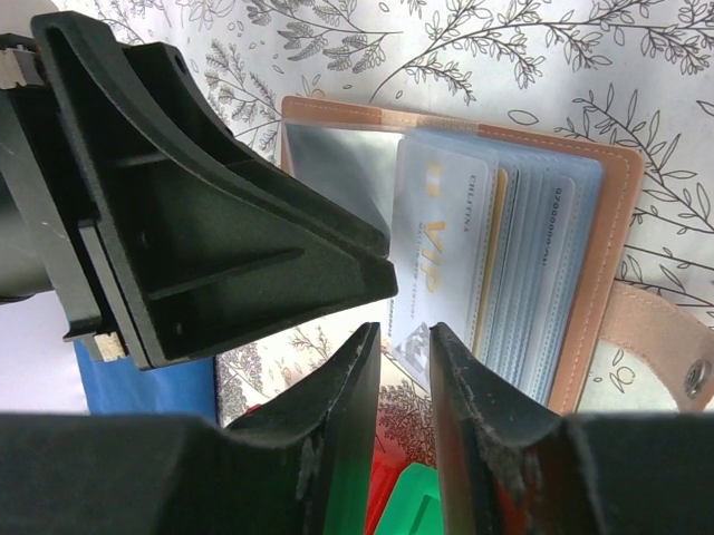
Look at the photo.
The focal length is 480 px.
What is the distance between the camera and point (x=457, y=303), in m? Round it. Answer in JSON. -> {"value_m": 0.17}
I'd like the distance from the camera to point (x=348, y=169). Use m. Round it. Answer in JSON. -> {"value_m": 0.20}
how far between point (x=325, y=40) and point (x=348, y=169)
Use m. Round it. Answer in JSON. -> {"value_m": 0.07}
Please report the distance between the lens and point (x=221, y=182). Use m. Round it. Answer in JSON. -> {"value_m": 0.15}
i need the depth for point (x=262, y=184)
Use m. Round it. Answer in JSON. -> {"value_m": 0.19}
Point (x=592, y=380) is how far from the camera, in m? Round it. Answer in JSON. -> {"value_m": 0.16}
